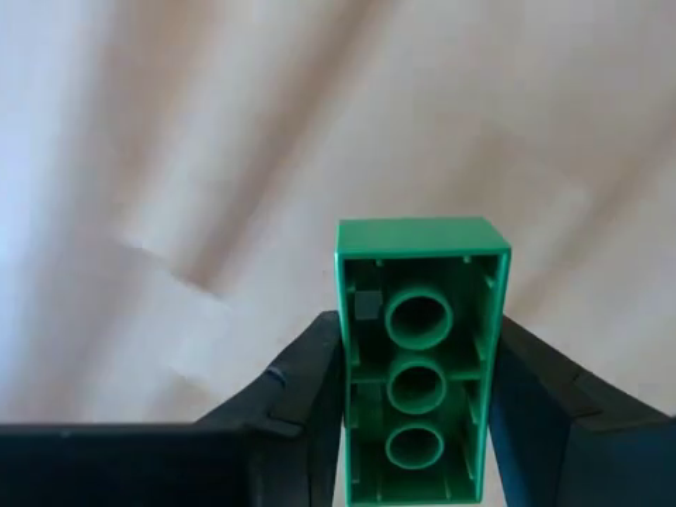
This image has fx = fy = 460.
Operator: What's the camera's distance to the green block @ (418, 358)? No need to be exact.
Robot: 0.09 m or so.
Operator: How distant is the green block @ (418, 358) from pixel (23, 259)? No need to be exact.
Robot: 0.19 m or so.
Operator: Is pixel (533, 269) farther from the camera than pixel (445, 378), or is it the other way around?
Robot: It's pixel (533, 269).
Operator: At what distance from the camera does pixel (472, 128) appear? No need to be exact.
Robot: Estimated at 0.15 m.
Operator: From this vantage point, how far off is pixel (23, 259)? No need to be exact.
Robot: 0.20 m or so.
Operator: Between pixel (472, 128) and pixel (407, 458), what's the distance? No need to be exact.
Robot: About 0.10 m apart.
